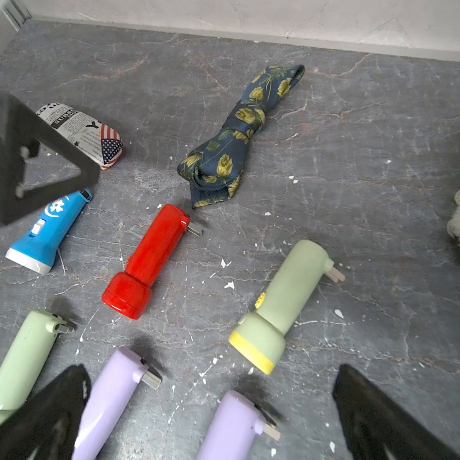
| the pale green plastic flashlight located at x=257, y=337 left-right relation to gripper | right |
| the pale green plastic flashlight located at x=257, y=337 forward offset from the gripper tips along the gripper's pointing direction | 9.6 cm |
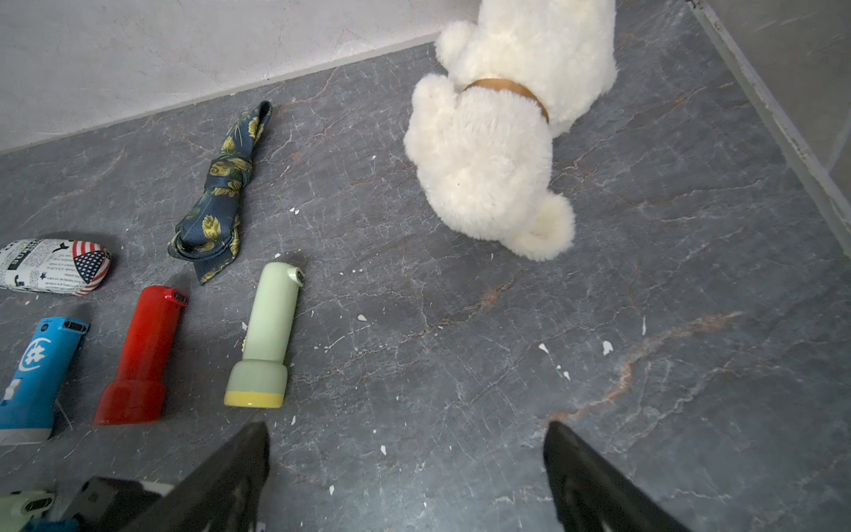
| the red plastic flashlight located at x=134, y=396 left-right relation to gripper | left |
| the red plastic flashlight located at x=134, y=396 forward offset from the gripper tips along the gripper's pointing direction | 12.3 cm |
